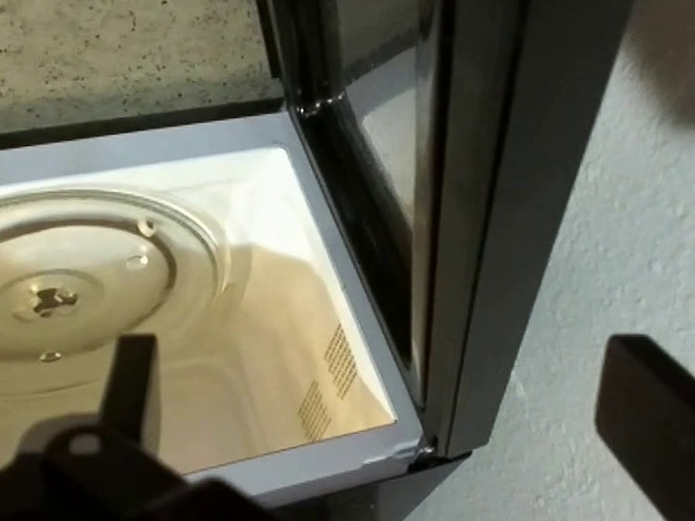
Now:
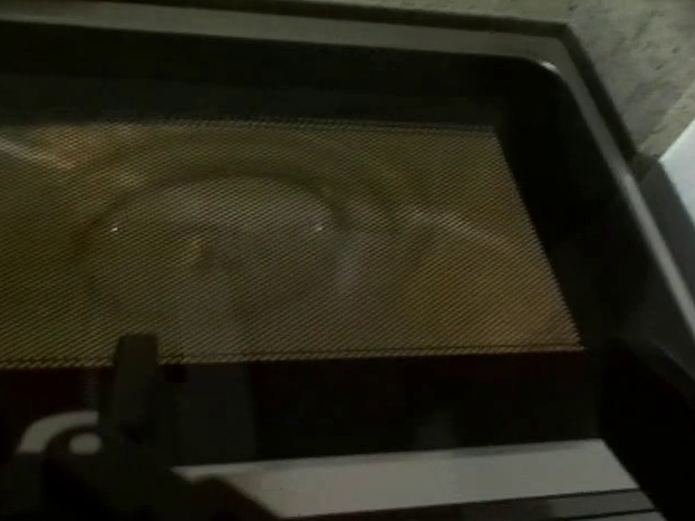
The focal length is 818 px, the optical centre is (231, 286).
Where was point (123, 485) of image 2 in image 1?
on the gripper
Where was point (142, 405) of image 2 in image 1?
on the gripper
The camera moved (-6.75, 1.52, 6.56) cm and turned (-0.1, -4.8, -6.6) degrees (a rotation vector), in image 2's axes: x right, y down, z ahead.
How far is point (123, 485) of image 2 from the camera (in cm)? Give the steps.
In image 1: it moves with the camera, so can't triangulate
Estimated depth ≈ 10.5 cm
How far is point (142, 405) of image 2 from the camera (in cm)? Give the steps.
In image 1: it moves with the camera, so can't triangulate
Estimated depth ≈ 12.9 cm
